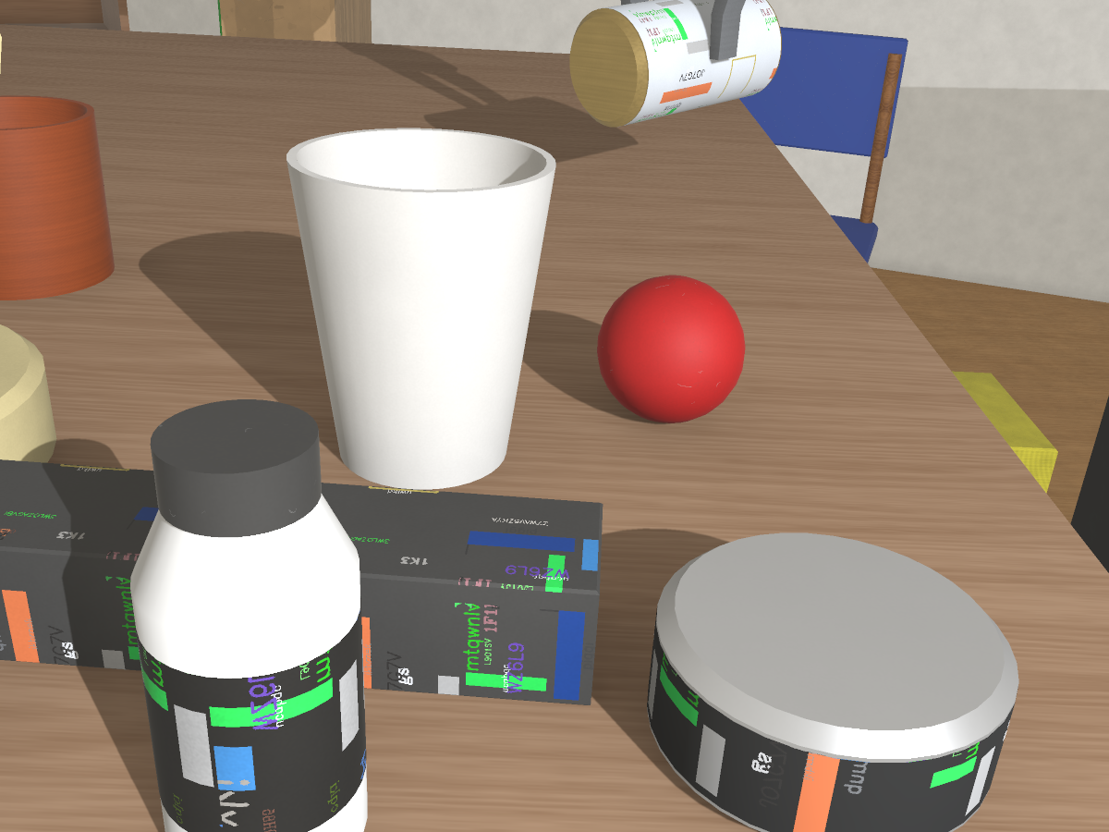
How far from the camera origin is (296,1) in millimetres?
1829

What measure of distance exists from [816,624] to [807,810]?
0.044m

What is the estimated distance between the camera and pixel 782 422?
44.2 centimetres

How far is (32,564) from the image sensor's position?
27.7 centimetres

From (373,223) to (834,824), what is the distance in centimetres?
20.4

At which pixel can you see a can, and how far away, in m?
(828,687), 0.244 m

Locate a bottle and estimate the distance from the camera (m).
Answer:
(250, 628), 0.201 m

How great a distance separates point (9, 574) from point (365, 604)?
3.53 inches

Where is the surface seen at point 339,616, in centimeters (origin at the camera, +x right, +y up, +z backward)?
(-4.1, -3.8, -21.3)

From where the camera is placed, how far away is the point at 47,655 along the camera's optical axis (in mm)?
289

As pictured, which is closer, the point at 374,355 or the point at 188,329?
the point at 374,355

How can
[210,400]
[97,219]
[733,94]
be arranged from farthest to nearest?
[733,94], [97,219], [210,400]

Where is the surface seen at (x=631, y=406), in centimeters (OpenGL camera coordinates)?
(2.9, 0.4, -42.1)

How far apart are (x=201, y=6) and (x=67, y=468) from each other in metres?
4.267

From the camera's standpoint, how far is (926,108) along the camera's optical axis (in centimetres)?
343.0

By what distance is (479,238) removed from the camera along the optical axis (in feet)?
1.103

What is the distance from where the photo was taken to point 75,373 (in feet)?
1.481

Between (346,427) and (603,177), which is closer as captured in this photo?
(346,427)

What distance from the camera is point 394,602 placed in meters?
0.276
